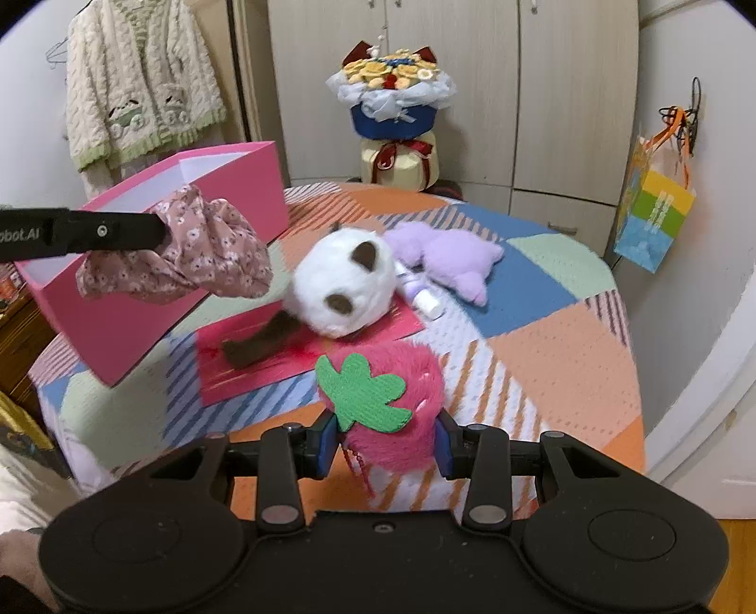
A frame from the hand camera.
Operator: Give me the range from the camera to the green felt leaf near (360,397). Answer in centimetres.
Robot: ~12.6cm
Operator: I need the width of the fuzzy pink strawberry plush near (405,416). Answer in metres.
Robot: ~0.040m
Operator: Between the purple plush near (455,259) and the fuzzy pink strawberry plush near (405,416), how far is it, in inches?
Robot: ~7.9in
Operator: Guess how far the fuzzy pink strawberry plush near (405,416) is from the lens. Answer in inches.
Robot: ~4.6in
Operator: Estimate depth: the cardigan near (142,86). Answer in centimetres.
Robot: ~67.5cm
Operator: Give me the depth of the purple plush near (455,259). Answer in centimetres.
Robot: ~28.7cm
